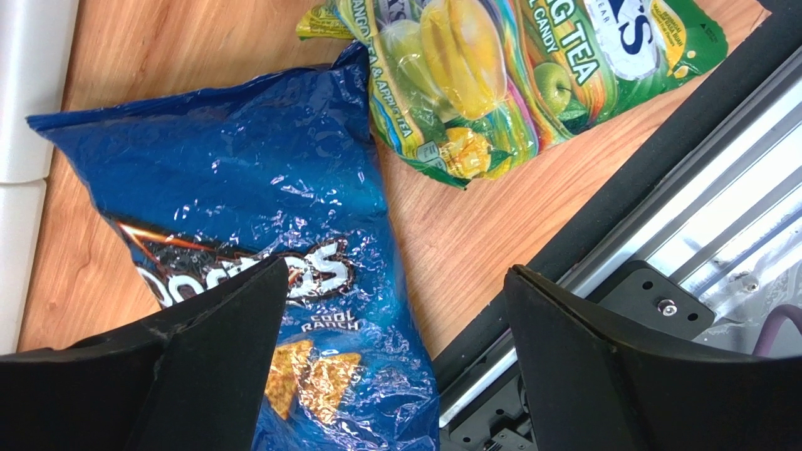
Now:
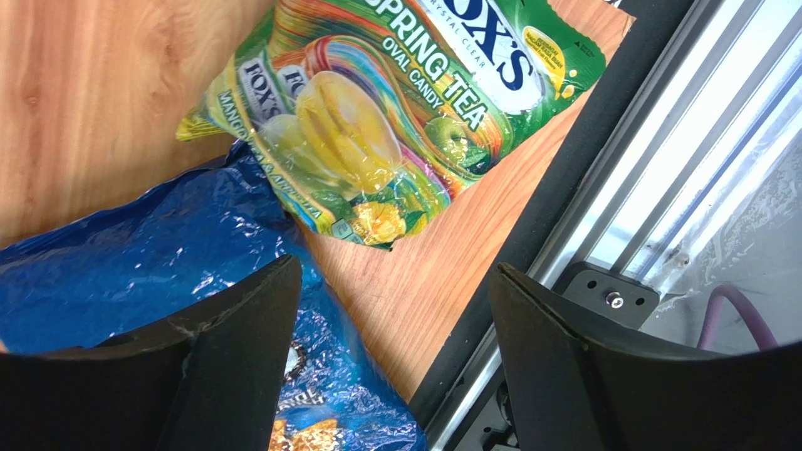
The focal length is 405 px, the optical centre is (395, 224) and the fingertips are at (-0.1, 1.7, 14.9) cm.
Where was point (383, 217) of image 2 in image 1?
[472, 147]
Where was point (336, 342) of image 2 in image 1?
[384, 275]
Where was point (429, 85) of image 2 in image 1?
[550, 27]
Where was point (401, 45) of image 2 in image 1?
out of view
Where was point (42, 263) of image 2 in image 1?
[143, 124]
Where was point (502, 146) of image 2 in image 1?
[603, 109]
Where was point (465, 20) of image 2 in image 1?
out of view
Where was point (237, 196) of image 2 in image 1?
[334, 100]
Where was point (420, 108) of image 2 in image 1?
[535, 48]
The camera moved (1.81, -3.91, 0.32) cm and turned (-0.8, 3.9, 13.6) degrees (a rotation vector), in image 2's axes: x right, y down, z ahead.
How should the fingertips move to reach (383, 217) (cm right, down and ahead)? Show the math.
In image 1: (472, 147)
Lens distortion: small
With the camera's turn undone = (472, 147) rotated by (0.8, -3.9, -13.6) degrees = (423, 129)
Parallax in y = 129 - 217 = -88 px
Pixels from centre = 129 - 224 = -95 px
Depth = (focal length * move down - pixels from centre * move ahead) / parallax = (405 * (-3.91) - (-95) * 0.32) / (-88) = (-1583.55 - (-30.4)) / (-88) = -1553.15 / (-88) = 17.6 cm
Right of the camera = (x - centre x) * depth / focal length = (383 - 395) * 17.6 / 405 = -0.5 cm
Down from the camera = (y - centre y) * depth / focal length = (217 - 224) * 17.6 / 405 = -0.3 cm
From the fingertips = (right, down, depth) - fingertips = (-0.5, -0.3, 17.6) - (-0.1, 1.7, 14.9) = (-0.4, -2.0, 2.7) cm
Between the fingers? no
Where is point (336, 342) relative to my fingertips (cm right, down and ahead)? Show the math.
In image 1: (384, 275)
Lens distortion: small
With the camera's turn undone = (384, 275) rotated by (0.8, -3.9, -13.6) degrees = (368, 274)
Parallax in y = 274 - 342 = -68 px
Pixels from centre = 274 - 224 = 50 px
Depth = (focal length * move down - pixels from centre * move ahead) / parallax = (405 * (-3.91) - 50 * 0.32) / (-68) = (-1583.55 - 16) / (-68) = -1599.55 / (-68) = 23.5 cm
Right of the camera = (x - centre x) * depth / focal length = (336 - 395) * 23.5 / 405 = -3.4 cm
Down from the camera = (y - centre y) * depth / focal length = (342 - 224) * 23.5 / 405 = 6.8 cm
From the fingertips = (right, down, depth) - fingertips = (-3.4, 6.8, 23.5) - (-0.1, 1.7, 14.9) = (-3.3, 5.1, 8.6) cm
Between the fingers? no
